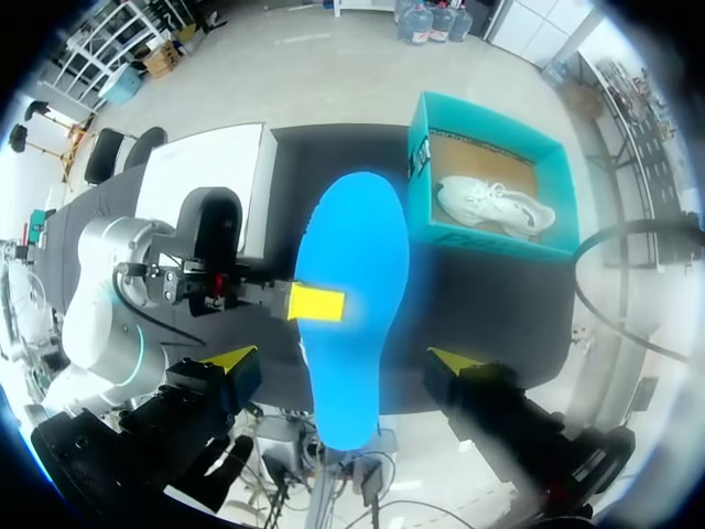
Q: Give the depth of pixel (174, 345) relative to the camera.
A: 51 centimetres
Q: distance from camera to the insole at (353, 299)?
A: 17 centimetres
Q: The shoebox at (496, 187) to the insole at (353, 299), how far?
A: 40 centimetres
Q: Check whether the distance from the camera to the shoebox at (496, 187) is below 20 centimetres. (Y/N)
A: N
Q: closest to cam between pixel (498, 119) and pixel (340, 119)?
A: pixel (498, 119)
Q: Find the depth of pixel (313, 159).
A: 50 centimetres
